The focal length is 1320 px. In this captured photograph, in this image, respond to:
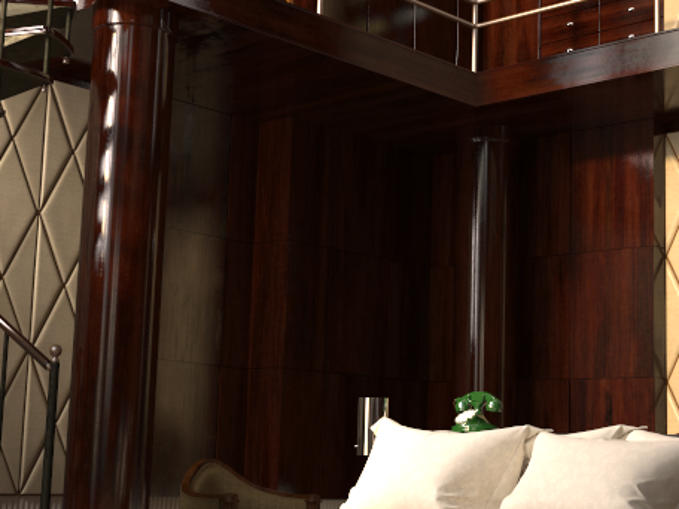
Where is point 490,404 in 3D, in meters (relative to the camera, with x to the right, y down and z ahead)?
(0.47, 0.46, 4.10)

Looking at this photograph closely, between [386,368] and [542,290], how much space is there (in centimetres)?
89

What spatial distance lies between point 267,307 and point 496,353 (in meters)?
1.12

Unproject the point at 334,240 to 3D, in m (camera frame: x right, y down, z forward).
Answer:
(-0.03, -0.07, 6.52)

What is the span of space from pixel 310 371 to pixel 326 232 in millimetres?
690

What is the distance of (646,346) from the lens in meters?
6.07

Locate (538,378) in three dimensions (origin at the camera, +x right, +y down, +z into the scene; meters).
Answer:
(0.97, 0.61, 6.47)

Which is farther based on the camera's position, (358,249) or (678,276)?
(358,249)

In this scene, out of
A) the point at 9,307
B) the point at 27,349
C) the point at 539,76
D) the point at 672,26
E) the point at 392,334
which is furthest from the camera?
the point at 392,334

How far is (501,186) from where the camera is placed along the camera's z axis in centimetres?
641

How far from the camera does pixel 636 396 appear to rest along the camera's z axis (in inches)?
239

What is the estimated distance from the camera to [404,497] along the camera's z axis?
3199 mm

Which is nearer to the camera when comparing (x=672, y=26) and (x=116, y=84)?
(x=116, y=84)

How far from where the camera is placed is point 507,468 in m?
3.19

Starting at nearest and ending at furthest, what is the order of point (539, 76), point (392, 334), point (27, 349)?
point (27, 349) < point (539, 76) < point (392, 334)

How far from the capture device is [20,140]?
5553mm

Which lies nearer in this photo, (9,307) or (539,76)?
(9,307)

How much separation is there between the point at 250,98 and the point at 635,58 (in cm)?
175

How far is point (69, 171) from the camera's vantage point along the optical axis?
18.7 ft

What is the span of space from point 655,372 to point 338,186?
1.78 meters

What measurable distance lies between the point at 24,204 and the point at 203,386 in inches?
48.6

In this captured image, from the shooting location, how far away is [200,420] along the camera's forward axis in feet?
20.1

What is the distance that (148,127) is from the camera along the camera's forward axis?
4.84 meters
